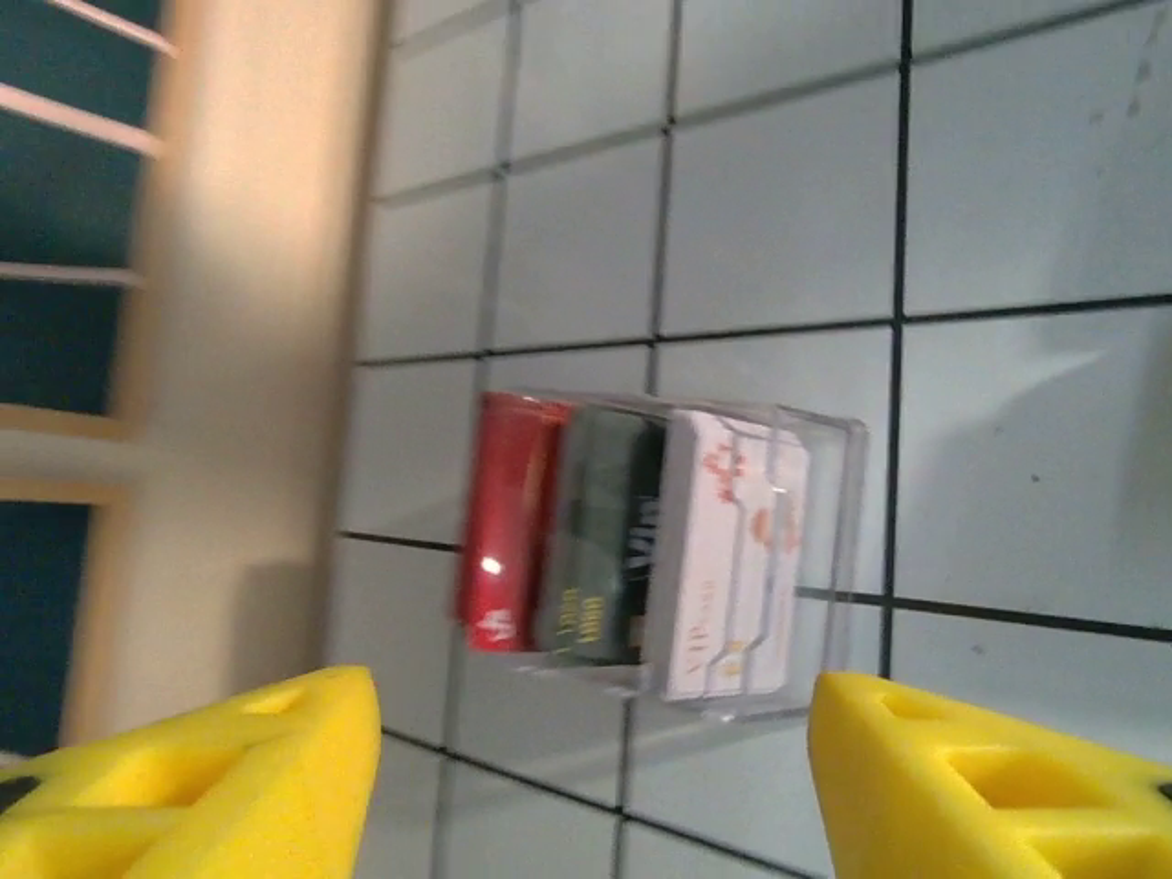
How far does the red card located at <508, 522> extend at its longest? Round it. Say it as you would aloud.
nine centimetres
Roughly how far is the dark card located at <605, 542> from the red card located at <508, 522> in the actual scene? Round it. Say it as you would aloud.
four centimetres
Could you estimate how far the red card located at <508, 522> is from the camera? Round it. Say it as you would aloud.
twenty-six centimetres
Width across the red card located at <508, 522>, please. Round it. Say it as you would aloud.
three centimetres
